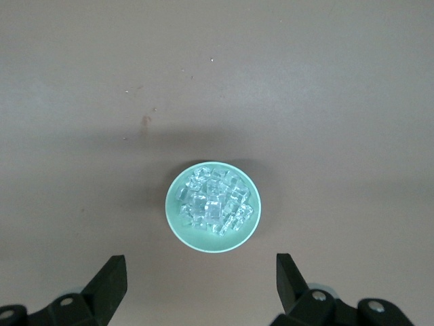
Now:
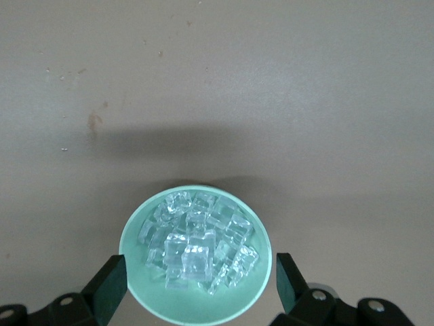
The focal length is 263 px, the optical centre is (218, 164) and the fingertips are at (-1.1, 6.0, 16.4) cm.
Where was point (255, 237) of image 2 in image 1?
[251, 198]
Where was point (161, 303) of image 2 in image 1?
[190, 238]
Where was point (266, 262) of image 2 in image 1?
[257, 214]
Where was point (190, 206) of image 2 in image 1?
[210, 176]
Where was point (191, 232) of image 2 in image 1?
[210, 193]
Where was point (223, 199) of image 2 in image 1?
[230, 173]
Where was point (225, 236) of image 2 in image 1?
[231, 197]
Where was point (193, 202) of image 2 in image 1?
[211, 174]
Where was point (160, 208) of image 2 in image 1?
[190, 177]
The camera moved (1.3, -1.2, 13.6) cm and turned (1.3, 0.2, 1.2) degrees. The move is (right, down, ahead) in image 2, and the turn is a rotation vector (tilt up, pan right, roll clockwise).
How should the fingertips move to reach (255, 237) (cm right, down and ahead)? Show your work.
In image 1: (251, 198)
Lens distortion: small
Corrected for the turn = (251, 198) rotated by (-1.3, -0.2, -1.2) degrees = (251, 203)
Disparity in y = 203 - 237 = -34 px
Pixels from centre = 203 - 164 = 39 px
Depth = (focal length * move down - pixels from centre * move ahead) / disparity = (263 * (-1.2) - 39 * 13.6) / (-34) = (-315.6 - 530.4) / (-34) = -846 / (-34) = 24.9 cm
Right of the camera = (x - centre x) * depth / focal length = (255 - 218) * 24.9 / 263 = 3.5 cm
Down from the camera = (y - centre y) * depth / focal length = (237 - 164) * 24.9 / 263 = 6.9 cm
From the fingertips = (right, down, depth) - fingertips = (3.5, 6.9, 24.9) - (-1.1, 6.0, 16.4) = (4.6, 0.9, 8.5) cm
Between the fingers? no
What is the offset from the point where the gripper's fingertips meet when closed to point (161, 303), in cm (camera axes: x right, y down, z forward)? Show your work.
In image 1: (190, 238)
Lens distortion: small
Corrected for the turn = (190, 238) rotated by (-1.3, -0.2, -1.2) degrees = (191, 245)
Disparity in y = 245 - 303 = -58 px
Pixels from centre = 245 - 164 = 81 px
Depth = (focal length * move down - pixels from centre * move ahead) / disparity = (263 * (-1.2) - 81 * 13.6) / (-58) = (-315.6 - 1101.6) / (-58) = -1417.2 / (-58) = 24.4 cm
Right of the camera ~ -5.3 cm
Down from the camera ~ 13.0 cm
From the fingertips = (right, down, depth) - fingertips = (-5.3, 13.0, 24.4) - (-1.1, 6.0, 16.4) = (-4.2, 7.0, 8.0) cm
Between the fingers? no
